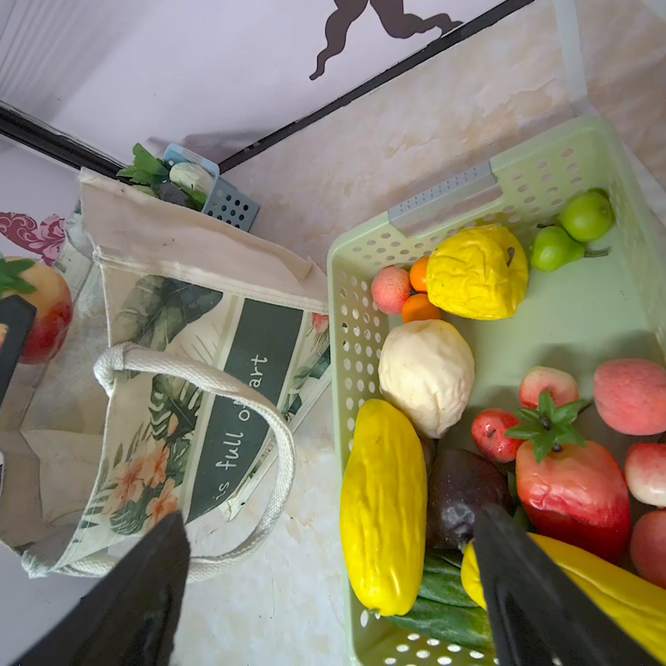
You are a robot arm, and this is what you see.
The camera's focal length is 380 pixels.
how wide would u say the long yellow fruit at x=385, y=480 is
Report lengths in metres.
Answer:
0.054
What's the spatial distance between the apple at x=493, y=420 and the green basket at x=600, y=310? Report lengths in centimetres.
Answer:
10.3
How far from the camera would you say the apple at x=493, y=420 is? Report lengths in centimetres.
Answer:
26.0
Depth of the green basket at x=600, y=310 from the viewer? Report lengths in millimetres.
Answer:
259
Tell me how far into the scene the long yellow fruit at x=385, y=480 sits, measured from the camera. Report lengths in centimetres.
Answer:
23.9
